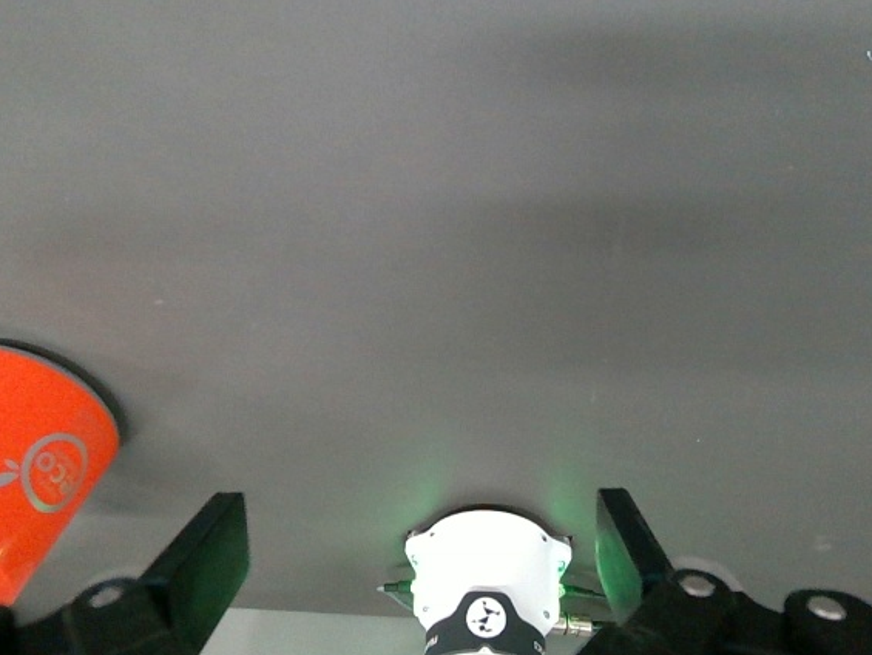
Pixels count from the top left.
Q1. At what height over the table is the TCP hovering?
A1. 0.30 m

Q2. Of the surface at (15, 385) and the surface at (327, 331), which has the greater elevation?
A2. the surface at (15, 385)

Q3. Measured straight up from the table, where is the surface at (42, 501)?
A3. 0.12 m

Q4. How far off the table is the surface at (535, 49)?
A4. 0.00 m

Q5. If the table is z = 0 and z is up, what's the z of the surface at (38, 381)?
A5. 0.04 m

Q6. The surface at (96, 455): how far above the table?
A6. 0.05 m

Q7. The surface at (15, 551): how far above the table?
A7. 0.15 m

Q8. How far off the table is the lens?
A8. 0.40 m

